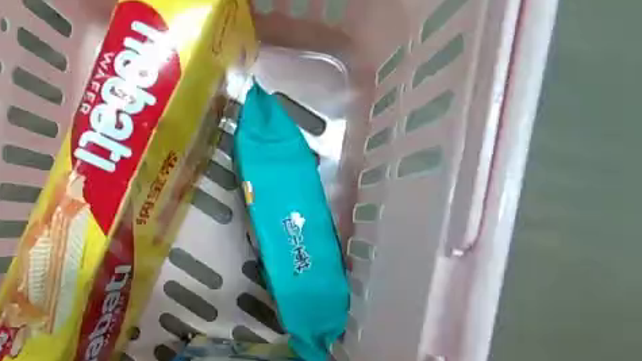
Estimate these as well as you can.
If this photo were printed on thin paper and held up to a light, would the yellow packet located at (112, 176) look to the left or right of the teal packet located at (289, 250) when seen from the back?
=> right
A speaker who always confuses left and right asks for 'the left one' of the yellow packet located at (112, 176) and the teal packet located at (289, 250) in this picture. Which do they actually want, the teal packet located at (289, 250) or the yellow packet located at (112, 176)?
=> the teal packet
